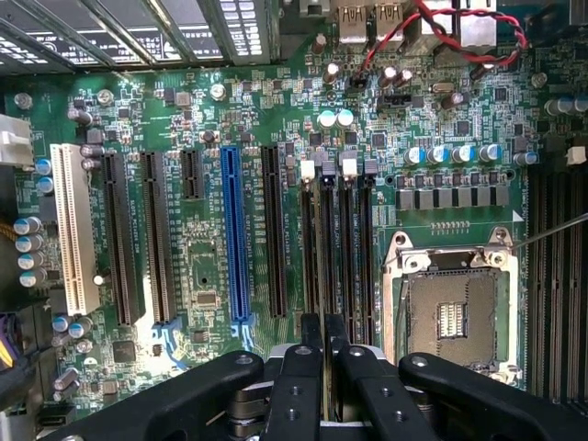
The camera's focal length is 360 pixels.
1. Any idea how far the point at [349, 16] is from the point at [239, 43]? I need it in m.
approx. 0.055 m
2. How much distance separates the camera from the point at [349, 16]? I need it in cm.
approx. 17.1 cm
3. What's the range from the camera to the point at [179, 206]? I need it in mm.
approx. 194 mm
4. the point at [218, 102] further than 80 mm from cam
yes
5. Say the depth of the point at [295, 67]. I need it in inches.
approx. 7.4 in
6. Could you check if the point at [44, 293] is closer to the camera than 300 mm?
yes
